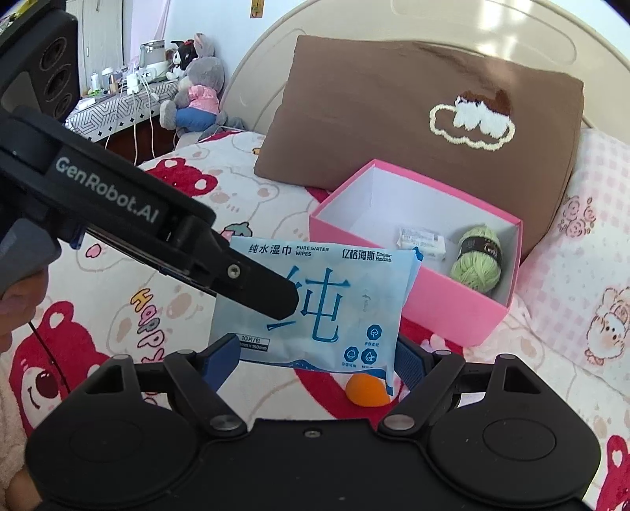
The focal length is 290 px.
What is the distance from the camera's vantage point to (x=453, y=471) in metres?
0.038

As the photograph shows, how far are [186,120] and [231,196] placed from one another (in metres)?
0.637

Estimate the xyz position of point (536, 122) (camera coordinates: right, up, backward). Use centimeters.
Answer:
(35.2, 23.5, -31.1)

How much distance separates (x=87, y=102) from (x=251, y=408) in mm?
1296

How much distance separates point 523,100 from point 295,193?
19.09 inches

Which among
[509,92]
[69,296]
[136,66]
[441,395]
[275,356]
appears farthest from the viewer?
[136,66]

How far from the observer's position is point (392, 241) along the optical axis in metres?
0.504

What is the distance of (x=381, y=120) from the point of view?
0.475 m

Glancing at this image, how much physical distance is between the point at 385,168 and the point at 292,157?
212 millimetres

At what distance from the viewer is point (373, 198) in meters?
0.550

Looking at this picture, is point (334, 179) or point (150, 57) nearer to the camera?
point (334, 179)

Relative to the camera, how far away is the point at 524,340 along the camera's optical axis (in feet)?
1.178

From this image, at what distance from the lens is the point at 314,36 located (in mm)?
545

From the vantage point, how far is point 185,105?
94.1 centimetres

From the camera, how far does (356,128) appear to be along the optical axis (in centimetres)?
50.2

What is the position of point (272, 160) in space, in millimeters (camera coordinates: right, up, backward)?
(-88, 253, -625)

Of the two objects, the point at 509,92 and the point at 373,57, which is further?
the point at 373,57
